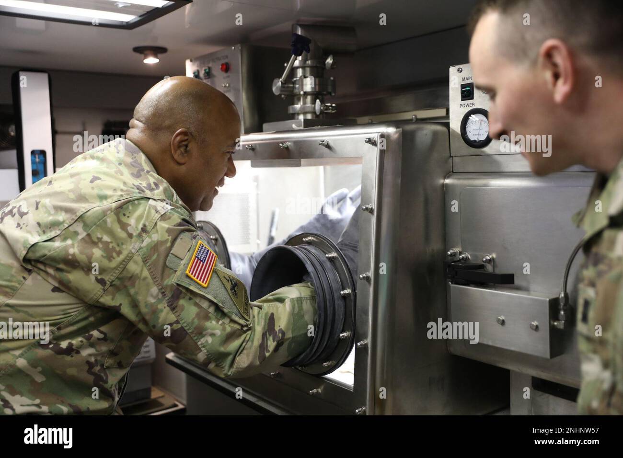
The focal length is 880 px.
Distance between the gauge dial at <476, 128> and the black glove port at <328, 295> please about 1.4ft
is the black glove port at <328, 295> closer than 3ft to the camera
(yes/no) no
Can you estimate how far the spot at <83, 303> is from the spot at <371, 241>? about 1.7ft
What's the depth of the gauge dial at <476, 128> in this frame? about 5.3ft
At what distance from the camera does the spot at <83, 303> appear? about 4.9ft
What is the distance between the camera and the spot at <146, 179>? about 5.1ft
